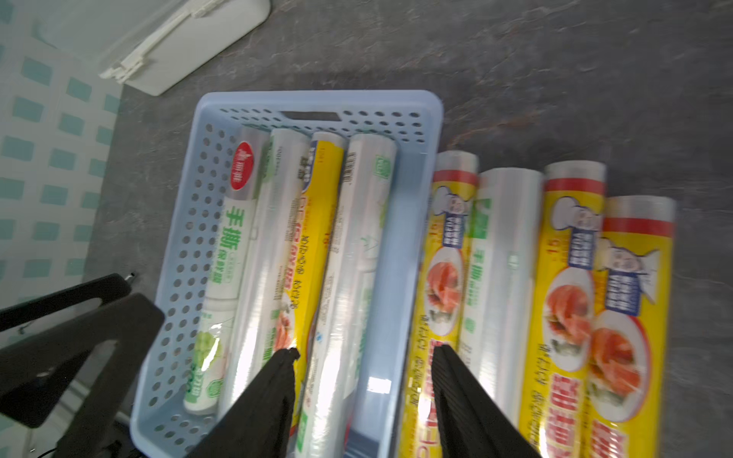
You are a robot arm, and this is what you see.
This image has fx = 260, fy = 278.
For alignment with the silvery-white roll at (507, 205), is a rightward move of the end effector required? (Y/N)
Y
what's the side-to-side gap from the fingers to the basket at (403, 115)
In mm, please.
right 33 mm
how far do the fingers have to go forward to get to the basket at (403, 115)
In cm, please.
approximately 16.5 cm
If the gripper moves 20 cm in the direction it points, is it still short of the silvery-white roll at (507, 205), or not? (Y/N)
N
